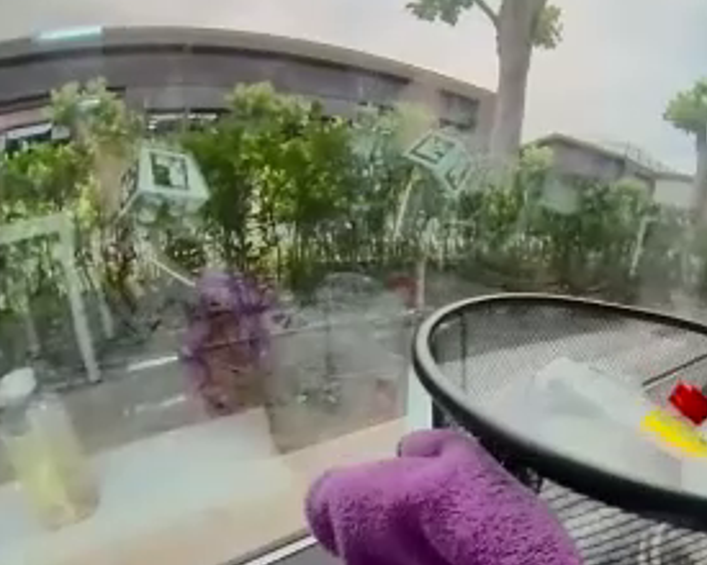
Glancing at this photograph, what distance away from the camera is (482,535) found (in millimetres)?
76

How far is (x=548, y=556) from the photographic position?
67mm

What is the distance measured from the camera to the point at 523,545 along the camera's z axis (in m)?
0.071

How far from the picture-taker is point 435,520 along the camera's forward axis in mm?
84

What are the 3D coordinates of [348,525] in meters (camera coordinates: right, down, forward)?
(-0.006, 0.065, 0.097)

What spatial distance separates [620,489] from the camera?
7.0cm

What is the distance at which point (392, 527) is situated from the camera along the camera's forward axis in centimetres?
9.0

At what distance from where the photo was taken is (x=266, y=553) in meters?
0.287

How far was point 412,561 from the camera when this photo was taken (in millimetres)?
85

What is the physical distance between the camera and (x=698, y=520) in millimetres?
56
